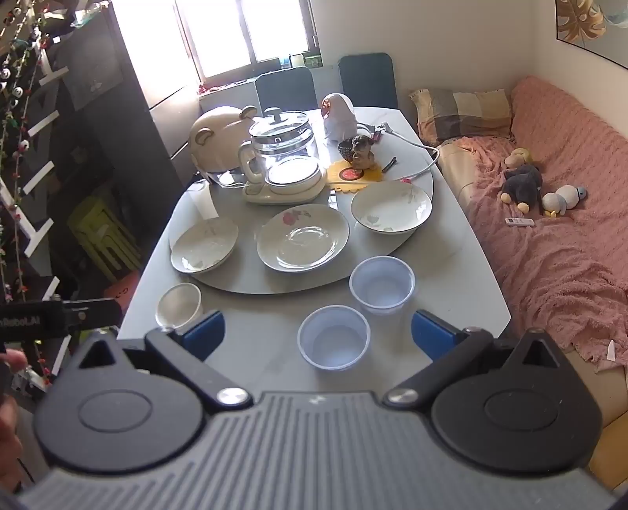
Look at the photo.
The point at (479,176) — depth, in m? 1.31 m
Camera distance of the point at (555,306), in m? 0.73 m
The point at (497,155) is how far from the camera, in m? 1.41 m
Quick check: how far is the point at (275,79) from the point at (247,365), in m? 1.61 m
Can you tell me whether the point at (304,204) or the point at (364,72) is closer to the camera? the point at (304,204)
